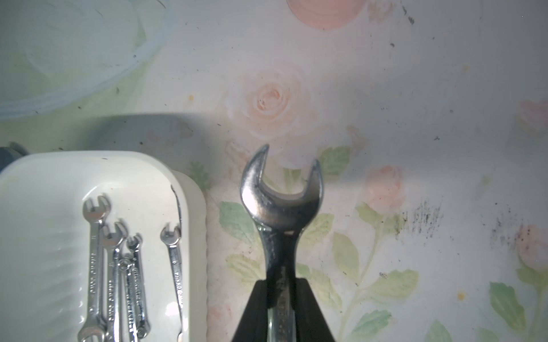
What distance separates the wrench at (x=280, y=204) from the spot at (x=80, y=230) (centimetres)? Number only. 25.3
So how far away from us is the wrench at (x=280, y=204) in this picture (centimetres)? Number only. 9.4
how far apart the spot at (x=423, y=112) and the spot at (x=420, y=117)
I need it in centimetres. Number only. 0.6
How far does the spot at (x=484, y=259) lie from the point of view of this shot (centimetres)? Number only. 20.1
